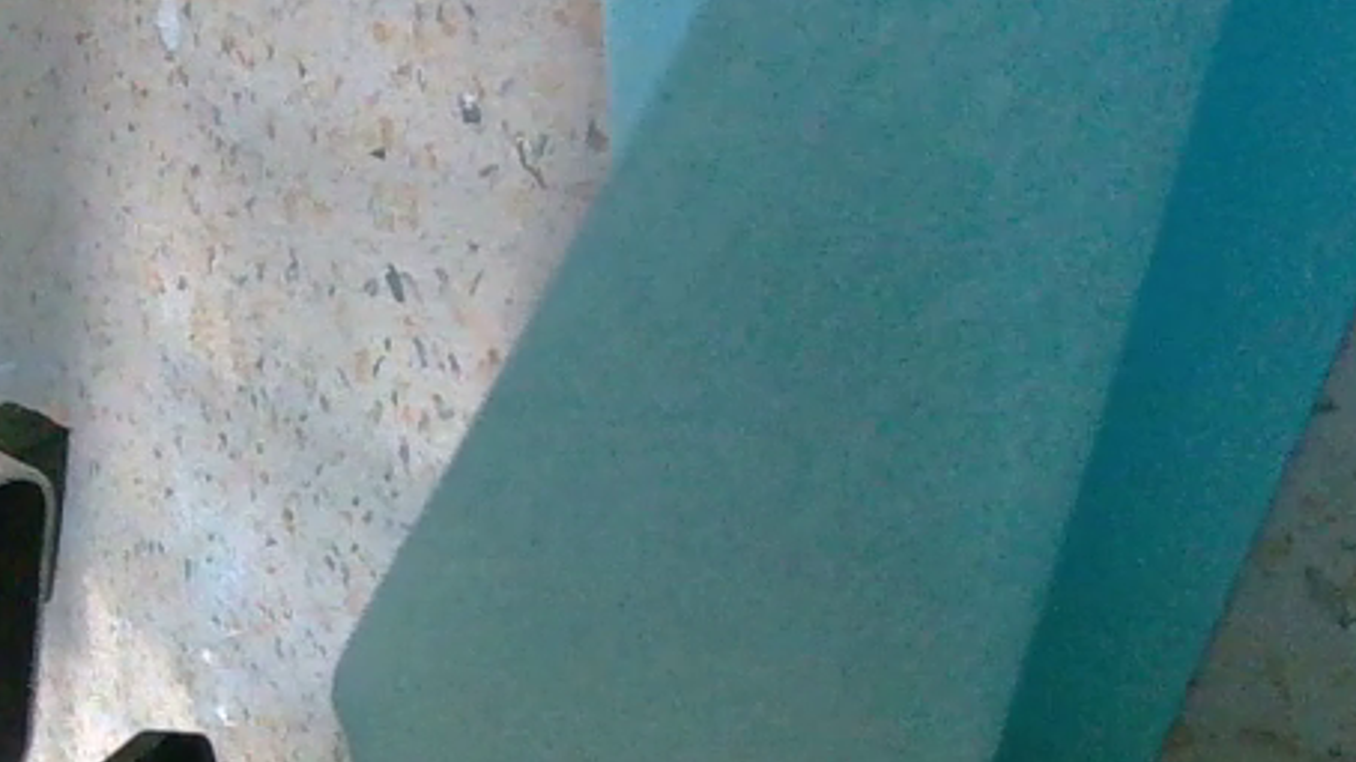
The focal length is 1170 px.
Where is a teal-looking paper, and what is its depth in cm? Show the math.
Pixel: (676, 676)
Endpoints: (544, 301), (1084, 468)
Apparent size = sqrt((1084 - 544)^2 + (468 - 301)^2) = 565 px
Actual size: about 3.3 cm
Depth = focal length * actual size / apparent size = 1170 * 3.3 / 565 = 6.8 cm
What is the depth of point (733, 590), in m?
0.069
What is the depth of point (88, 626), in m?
0.265
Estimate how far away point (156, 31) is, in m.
0.185
